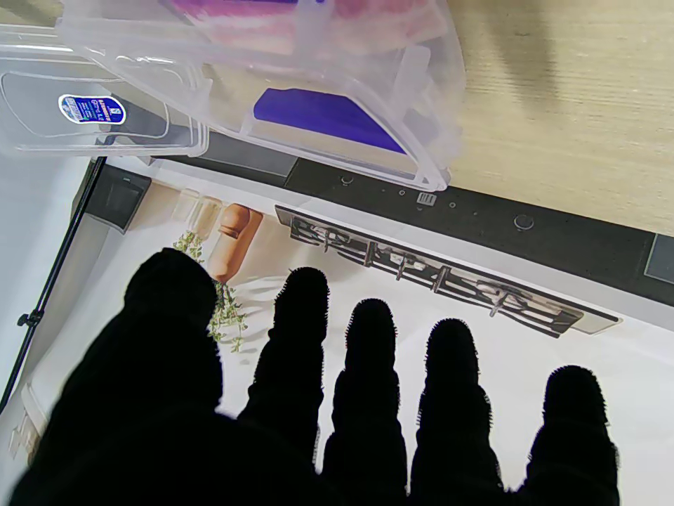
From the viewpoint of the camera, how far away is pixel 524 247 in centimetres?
48.8

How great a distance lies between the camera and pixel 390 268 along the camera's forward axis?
565mm

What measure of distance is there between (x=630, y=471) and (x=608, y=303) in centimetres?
16.9

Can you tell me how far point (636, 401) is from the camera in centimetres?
38.8

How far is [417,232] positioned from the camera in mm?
555

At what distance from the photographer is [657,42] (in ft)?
0.490

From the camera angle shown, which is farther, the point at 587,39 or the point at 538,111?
the point at 538,111

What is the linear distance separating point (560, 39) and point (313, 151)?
175 millimetres

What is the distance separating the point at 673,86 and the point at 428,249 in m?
0.376

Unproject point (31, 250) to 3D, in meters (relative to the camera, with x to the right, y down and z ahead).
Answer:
(-0.868, -0.007, 1.071)

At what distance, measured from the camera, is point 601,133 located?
9.33 inches

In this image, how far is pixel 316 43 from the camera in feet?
0.407

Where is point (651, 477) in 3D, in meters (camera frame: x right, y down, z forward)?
(0.299, 0.215, 0.363)

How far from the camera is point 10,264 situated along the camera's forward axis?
1045 mm

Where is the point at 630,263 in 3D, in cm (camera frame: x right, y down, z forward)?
(33.4, 1.3, 43.9)

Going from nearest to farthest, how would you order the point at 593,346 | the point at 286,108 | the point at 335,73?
the point at 335,73
the point at 286,108
the point at 593,346

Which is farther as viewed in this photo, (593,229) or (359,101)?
(593,229)

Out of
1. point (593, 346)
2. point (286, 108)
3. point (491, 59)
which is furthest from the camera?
point (593, 346)

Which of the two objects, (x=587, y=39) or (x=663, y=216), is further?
(x=663, y=216)

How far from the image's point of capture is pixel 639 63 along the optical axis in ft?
0.539

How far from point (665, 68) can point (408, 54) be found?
113 mm

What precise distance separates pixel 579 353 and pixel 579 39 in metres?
0.373

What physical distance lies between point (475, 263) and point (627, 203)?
195 millimetres
